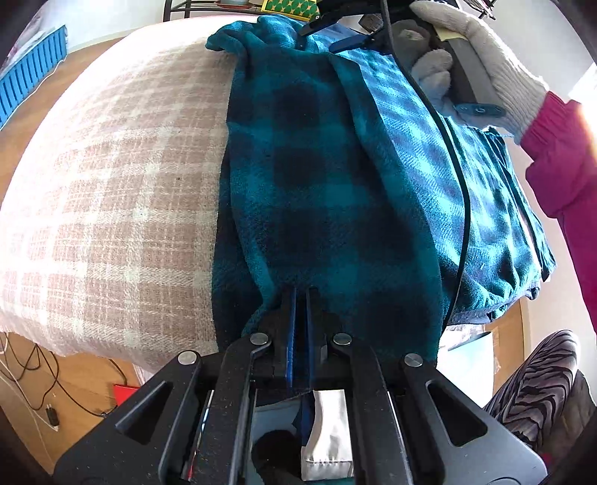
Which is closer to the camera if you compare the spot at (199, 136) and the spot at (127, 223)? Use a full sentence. Of the spot at (199, 136) and the spot at (127, 223), the one in front from the camera's view is the spot at (127, 223).
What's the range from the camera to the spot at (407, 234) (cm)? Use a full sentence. The spot at (407, 234) sits 13.8 cm from the camera.
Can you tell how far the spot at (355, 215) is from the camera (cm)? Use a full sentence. From the viewpoint of this photo, the spot at (355, 215) is 14.4 cm away.
